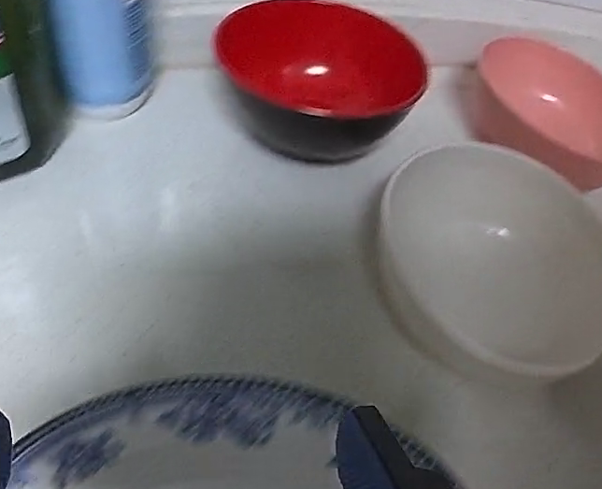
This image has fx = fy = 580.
Q1. how about the spot at (175, 26), is it farther than 60 cm from the camera
A1. No.

Q2. What's the distance to the white counter at (88, 267) from the camera position? Measure in centimetres. No need to be exact.
A2. 25

